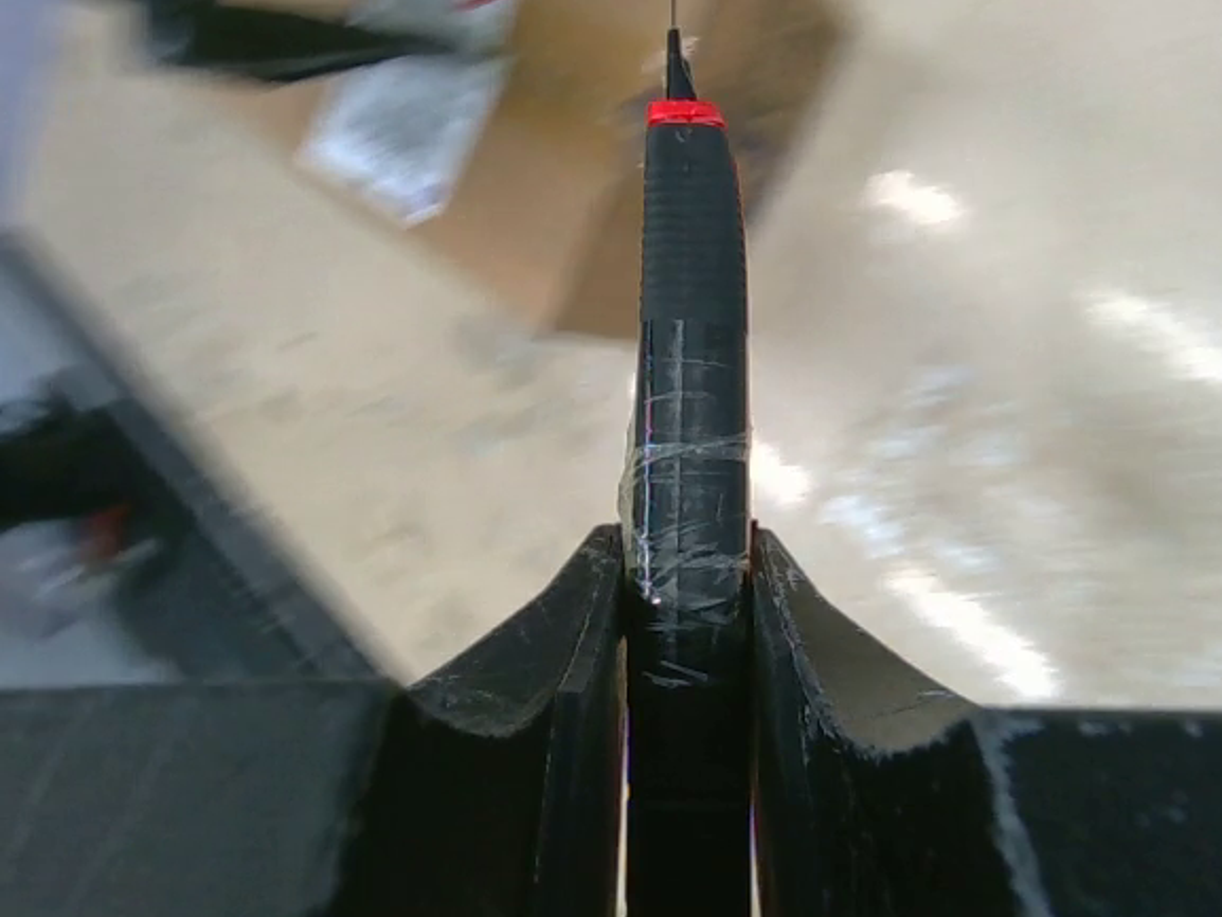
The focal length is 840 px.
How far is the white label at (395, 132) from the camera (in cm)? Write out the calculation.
Actual span ~ 5.6 cm
Edges: (365, 195), (431, 58)
Span in pixels = sqrt((431 - 365)**2 + (195 - 58)**2) = 152 px
Distance from the camera = focal length * actual span / span in pixels = 840 * 5.6 / 152 = 30.9 cm
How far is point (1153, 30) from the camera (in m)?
0.265
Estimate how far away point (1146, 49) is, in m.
0.266
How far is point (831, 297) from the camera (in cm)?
32.1
